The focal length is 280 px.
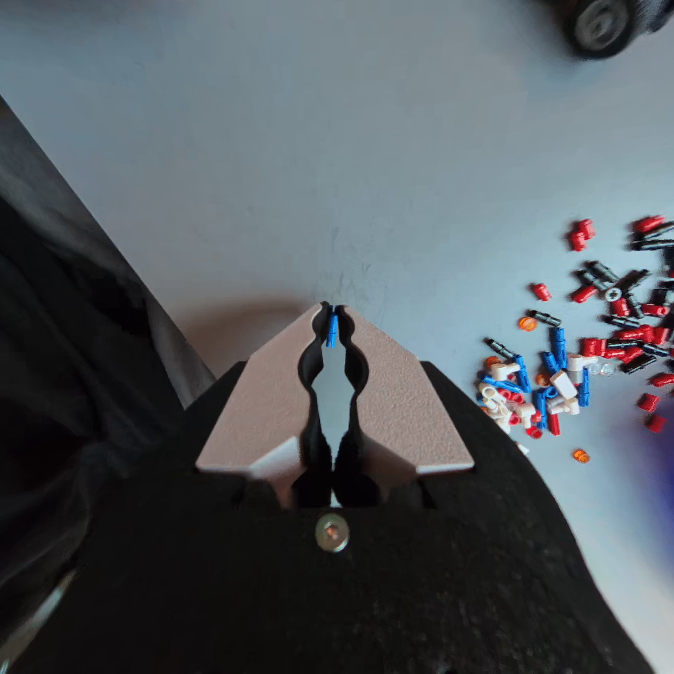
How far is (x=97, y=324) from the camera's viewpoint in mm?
259

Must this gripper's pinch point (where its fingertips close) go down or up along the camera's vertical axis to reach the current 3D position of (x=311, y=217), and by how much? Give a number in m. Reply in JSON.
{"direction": "up", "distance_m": 0.051}

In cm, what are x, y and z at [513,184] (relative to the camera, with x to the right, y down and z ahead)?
(9.3, -8.1, 14.9)

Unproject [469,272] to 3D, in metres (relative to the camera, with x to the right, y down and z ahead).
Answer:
(0.075, -0.037, 0.161)

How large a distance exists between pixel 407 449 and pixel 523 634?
33 millimetres

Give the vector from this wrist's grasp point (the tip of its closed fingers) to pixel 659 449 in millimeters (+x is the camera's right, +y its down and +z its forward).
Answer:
(207, 87, 29)

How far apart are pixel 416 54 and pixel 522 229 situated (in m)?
0.10

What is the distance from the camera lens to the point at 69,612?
0.04 m

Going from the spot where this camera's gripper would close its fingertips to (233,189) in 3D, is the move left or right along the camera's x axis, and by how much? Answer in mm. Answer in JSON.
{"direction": "left", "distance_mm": 56}

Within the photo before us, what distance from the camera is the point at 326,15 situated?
0.13m

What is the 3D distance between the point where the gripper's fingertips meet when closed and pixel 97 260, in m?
0.30

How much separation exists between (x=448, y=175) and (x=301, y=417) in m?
0.15

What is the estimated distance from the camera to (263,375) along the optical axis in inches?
3.54

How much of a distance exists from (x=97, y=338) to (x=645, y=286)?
1.337 feet

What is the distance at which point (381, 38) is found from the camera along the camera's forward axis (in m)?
0.14

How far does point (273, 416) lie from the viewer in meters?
0.08

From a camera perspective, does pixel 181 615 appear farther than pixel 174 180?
No

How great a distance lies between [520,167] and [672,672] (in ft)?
1.30

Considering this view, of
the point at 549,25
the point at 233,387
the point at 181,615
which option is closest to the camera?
the point at 181,615

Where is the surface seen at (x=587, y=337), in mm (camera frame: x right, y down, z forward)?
(148, 1, 167)

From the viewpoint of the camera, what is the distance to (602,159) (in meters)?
0.14

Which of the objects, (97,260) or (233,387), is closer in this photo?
(233,387)

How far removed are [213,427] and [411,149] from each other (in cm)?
15.8

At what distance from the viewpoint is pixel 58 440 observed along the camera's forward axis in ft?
0.78

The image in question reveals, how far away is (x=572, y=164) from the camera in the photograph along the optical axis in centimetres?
14.6

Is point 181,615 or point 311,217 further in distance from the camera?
point 311,217

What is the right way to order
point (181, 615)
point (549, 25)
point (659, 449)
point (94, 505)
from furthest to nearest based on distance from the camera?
point (94, 505) > point (659, 449) > point (549, 25) > point (181, 615)
